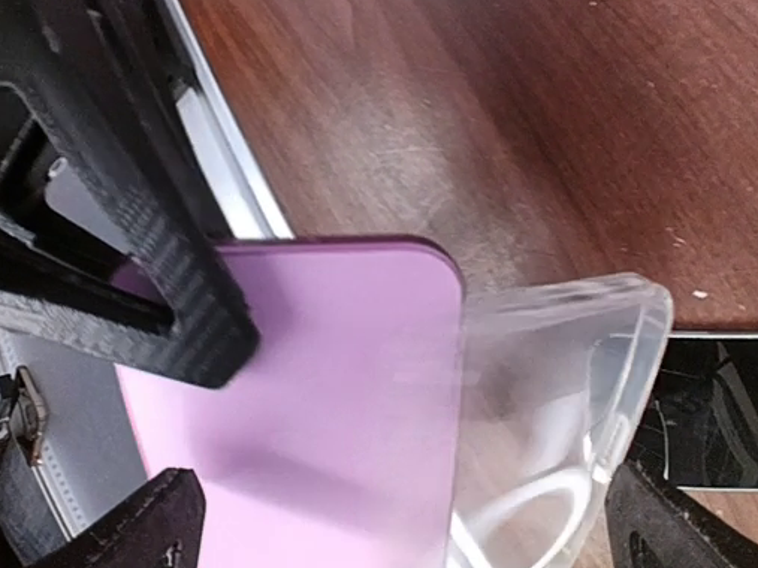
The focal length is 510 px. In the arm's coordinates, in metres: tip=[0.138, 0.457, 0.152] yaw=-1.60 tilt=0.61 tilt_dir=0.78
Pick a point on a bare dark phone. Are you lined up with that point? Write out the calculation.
Bare dark phone: pixel (749, 413)
Where the gripper would land if lowered vertically: (418, 491)
Error right in the picture ≈ 0.094 m
Error up in the picture ≈ -0.024 m (as if seen from straight overhead; perspective puts the point's pixel above the landing spot)
Picture right, in the arm's axes = (cos(yaw), sin(yaw)) = (cos(-1.60), sin(-1.60)) = (-0.029, -1.000)
Picture up, in the arm's axes = (-sin(yaw), cos(yaw)) = (1.000, -0.029)
Move = error right * picture right + error up * picture up = 0.094 * (-0.029, -1.000) + (-0.024) * (1.000, -0.029) = (-0.027, -0.093) m
Target = tip + move = (0.138, 0.457) + (-0.027, -0.093) = (0.111, 0.364) m
Distance to move = sqrt((-0.027)^2 + (-0.093)^2) = 0.097 m
Lined up (within 0.02 m)? 0.097 >= 0.02, so no
